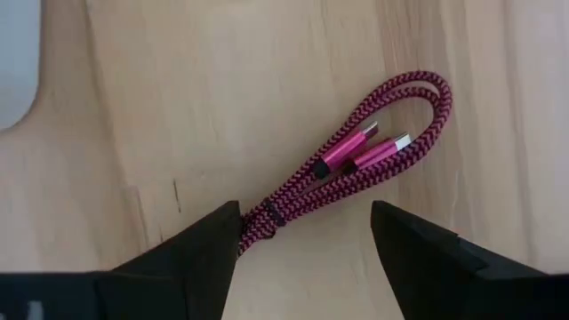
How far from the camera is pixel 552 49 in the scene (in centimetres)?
11.2

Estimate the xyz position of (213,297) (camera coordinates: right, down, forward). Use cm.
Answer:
(-1.8, 3.6, 7.6)

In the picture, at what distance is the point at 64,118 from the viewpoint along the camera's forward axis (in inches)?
4.87

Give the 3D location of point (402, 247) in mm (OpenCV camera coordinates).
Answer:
(35, 25, 84)

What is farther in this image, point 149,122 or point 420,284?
point 149,122

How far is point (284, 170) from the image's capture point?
121 millimetres

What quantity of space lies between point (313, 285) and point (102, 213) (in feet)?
0.32

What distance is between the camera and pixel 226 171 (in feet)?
0.40

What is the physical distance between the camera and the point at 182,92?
12.1 centimetres

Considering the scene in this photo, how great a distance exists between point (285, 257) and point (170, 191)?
0.189 ft

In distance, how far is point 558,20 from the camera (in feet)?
0.37

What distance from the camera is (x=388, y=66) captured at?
0.12 meters

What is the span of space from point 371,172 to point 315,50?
2.13 inches

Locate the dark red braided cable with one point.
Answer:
[356, 164]

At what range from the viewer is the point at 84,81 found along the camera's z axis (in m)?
0.12

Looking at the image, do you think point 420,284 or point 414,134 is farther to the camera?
point 414,134

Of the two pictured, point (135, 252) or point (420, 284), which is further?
point (135, 252)
